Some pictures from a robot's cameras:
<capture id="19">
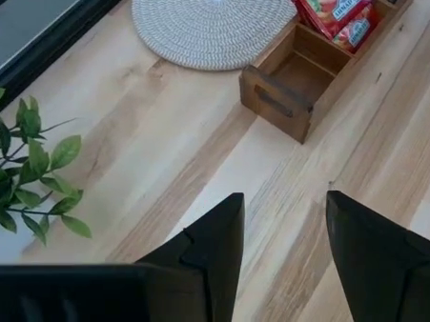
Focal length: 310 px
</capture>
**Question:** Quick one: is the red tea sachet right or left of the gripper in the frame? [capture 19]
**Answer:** right

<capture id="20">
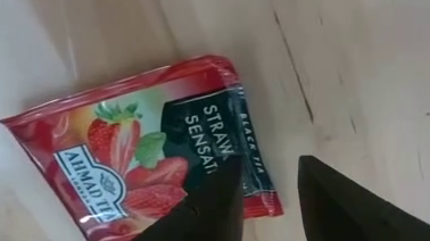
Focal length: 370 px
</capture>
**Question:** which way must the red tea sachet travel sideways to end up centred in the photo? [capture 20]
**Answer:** right

